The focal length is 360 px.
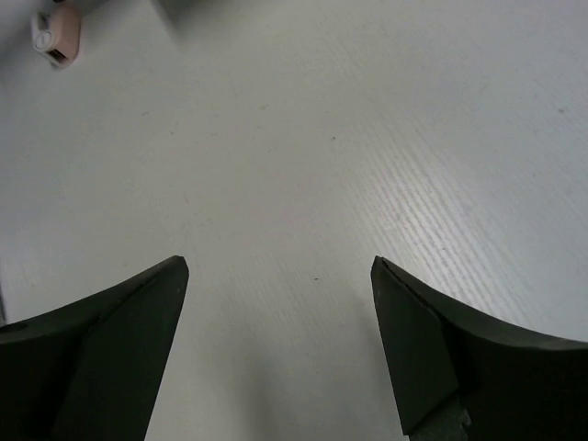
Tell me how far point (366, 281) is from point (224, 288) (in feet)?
0.359

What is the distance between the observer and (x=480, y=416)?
6.8 cm

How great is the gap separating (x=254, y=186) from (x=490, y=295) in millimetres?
189

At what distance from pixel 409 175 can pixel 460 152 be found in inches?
1.55

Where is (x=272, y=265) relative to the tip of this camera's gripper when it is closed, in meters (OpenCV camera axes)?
(-0.010, 0.014, 0.127)

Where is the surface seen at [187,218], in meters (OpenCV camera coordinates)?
(-0.090, -0.007, 0.306)

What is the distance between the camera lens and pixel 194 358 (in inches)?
10.88

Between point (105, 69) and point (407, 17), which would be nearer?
point (407, 17)

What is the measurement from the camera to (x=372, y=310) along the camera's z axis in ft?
0.817

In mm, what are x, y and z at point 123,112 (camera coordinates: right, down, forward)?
(-169, -112, 353)

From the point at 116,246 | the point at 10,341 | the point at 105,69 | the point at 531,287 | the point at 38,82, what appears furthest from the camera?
the point at 38,82

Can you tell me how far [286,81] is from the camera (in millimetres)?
310

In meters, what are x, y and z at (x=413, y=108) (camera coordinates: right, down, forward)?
(0.092, -0.090, 0.274)

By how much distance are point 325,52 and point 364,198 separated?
0.136 m

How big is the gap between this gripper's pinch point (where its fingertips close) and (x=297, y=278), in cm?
12.2

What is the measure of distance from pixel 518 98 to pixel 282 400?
27.3cm

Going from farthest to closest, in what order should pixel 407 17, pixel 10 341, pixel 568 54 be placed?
pixel 407 17 → pixel 568 54 → pixel 10 341

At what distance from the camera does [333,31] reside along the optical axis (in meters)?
0.309

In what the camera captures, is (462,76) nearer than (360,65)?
Yes

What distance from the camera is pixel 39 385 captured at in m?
0.065

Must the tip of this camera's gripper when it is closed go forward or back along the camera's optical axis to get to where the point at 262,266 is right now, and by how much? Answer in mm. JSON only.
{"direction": "forward", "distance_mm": 129}

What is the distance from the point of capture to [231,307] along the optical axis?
278mm

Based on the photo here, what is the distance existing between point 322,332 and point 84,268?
8.79 inches

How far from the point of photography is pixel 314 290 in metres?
0.263

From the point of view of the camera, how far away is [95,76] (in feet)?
1.233

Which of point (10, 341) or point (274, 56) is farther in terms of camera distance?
point (274, 56)

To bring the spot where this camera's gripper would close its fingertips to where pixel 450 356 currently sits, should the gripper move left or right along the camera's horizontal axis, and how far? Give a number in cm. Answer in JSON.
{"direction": "right", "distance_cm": 4.1}
